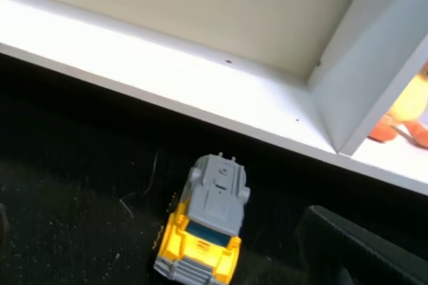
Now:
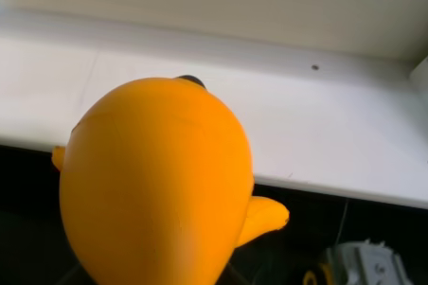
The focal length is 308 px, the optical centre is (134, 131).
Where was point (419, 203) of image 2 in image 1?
[274, 135]
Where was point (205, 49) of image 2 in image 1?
[141, 33]
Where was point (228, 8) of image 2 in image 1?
[164, 6]
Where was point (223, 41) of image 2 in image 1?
[159, 34]
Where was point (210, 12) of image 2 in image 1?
[151, 9]
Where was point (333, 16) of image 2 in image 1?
[244, 25]
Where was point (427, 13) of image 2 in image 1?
[314, 32]
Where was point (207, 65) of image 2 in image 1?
[137, 39]
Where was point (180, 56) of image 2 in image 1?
[118, 31]
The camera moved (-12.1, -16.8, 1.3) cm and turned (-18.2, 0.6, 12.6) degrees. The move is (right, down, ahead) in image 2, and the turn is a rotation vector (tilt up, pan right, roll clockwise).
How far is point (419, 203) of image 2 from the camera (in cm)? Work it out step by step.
Match in image 1: (274, 135)
Lens distortion: small
Without the rotation = (274, 135) rotated by (18.2, -0.6, -12.6) degrees = (265, 2)
Shift in y = 2 − 203 = -201 px
Pixels from centre = 2 − 131 = -129 px
Depth = (focal length × move down − pixels from centre × move ahead) / shift = (308 × (-16.8) − (-129) × 1.3) / (-201) = (-5174.4 − (-167.7)) / (-201) = -5006.7 / (-201) = 24.9 cm
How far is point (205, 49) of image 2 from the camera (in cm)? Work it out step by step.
Match in image 1: (141, 33)
Lens distortion: small
Without the rotation = (141, 33) rotated by (18.2, -0.6, -12.6) degrees = (101, -89)
Shift in y = -89 − 49 = -138 px
Pixels from centre = -89 − 131 = -220 px
Depth = (focal length × move down − pixels from centre × move ahead) / shift = (308 × (-16.8) − (-220) × 1.3) / (-138) = (-5174.4 − (-286)) / (-138) = -4888.4 / (-138) = 35.4 cm
